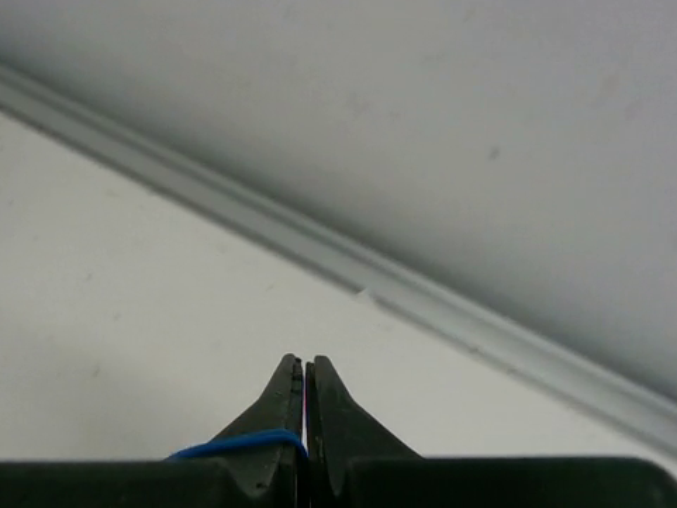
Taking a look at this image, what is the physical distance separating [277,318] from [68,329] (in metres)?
0.167

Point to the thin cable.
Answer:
(254, 439)

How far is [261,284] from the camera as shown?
468mm

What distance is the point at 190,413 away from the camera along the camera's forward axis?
408mm

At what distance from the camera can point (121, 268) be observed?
0.457 metres

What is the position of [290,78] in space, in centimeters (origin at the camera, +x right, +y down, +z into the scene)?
(-3.7, -13.3, 42.5)

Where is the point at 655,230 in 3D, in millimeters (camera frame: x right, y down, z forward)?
(210, -16, 378)

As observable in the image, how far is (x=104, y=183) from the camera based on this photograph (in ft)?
1.623

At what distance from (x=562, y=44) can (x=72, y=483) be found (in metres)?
0.339

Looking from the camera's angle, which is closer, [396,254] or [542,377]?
[542,377]

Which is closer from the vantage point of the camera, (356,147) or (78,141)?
(356,147)

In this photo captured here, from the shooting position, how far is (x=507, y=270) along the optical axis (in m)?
0.475

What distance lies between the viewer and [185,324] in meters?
0.441

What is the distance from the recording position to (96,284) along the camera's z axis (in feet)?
1.465

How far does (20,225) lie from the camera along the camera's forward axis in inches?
18.20

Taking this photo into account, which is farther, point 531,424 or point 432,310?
point 432,310

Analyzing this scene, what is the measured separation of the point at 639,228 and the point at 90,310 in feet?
1.351

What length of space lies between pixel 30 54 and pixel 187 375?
378mm
